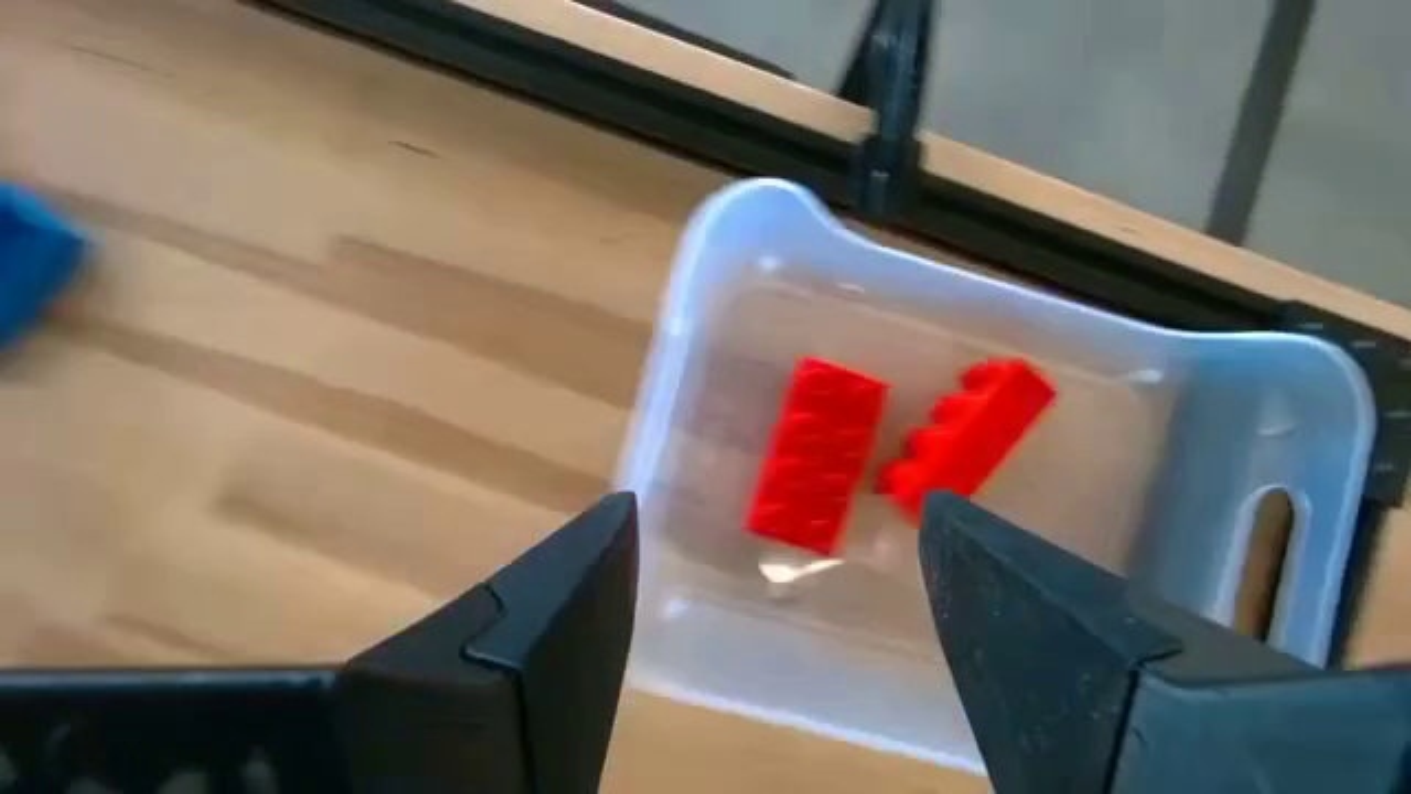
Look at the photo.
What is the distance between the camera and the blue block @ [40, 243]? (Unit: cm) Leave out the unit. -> 24.1
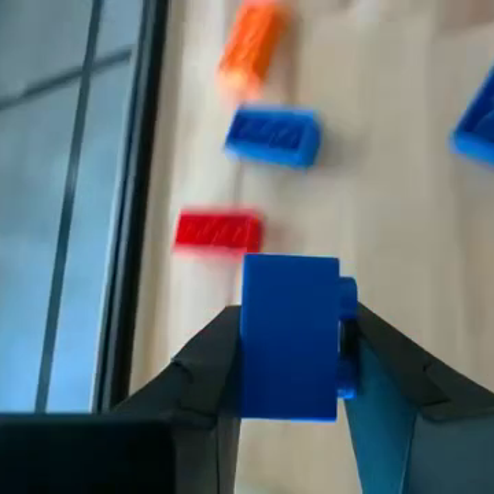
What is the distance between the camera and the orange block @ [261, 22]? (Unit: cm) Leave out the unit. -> 33.6
